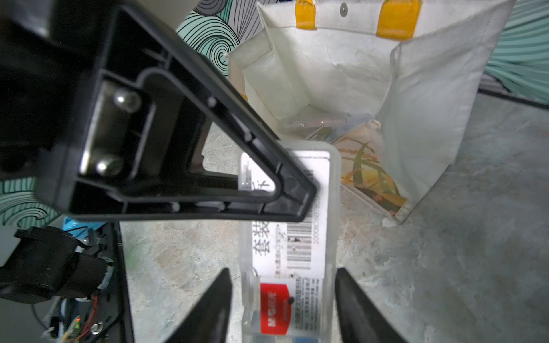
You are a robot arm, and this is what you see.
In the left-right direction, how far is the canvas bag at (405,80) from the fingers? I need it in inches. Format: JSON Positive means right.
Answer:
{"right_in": 4.4}
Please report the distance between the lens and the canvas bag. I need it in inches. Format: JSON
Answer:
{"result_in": 6.9}
